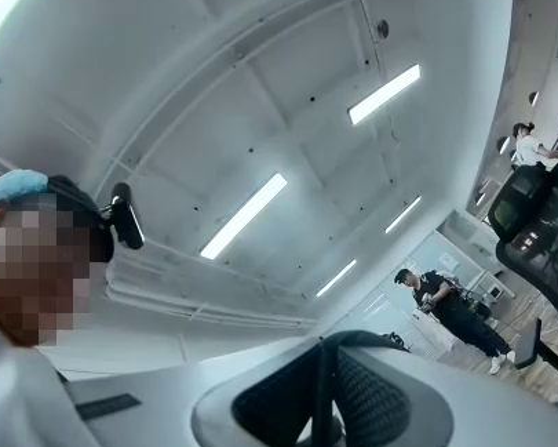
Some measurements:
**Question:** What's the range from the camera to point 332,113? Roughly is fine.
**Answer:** 2.9 meters.

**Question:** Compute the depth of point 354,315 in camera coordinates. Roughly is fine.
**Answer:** 4.9 meters.

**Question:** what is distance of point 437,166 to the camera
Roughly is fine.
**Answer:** 4.3 meters.

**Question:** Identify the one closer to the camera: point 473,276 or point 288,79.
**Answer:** Point 288,79.

